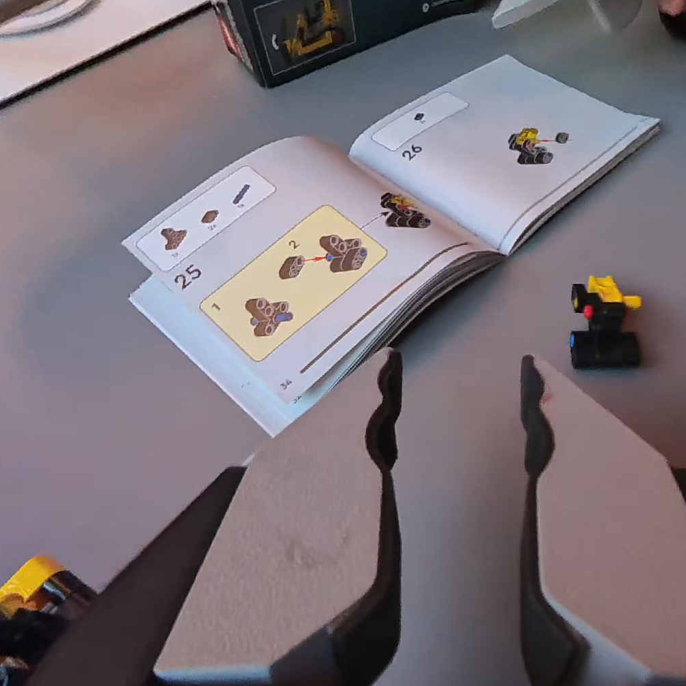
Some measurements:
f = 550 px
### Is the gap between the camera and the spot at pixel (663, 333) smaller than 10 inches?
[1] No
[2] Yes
2

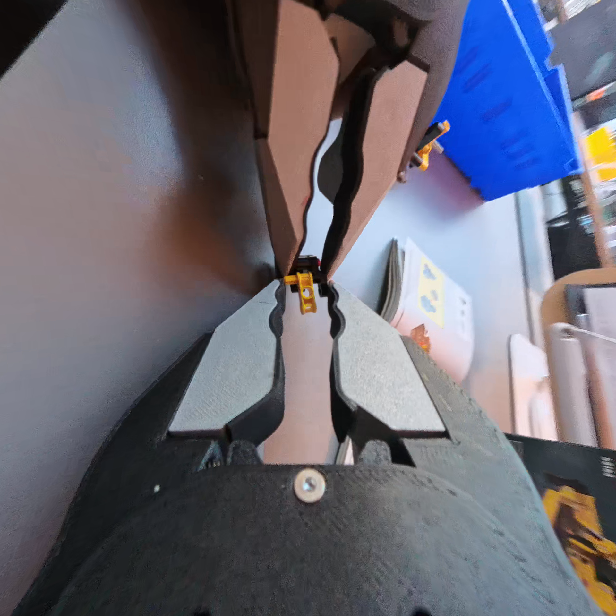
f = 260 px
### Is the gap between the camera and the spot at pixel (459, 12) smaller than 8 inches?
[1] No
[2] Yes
2

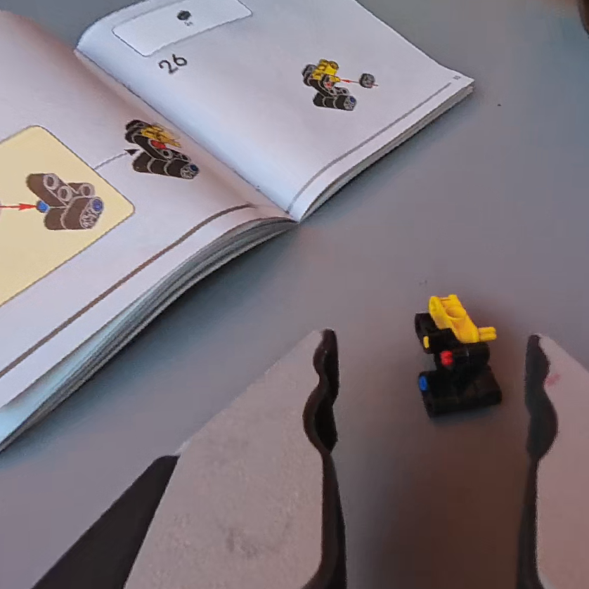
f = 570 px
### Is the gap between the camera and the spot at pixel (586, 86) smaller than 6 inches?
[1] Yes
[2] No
2

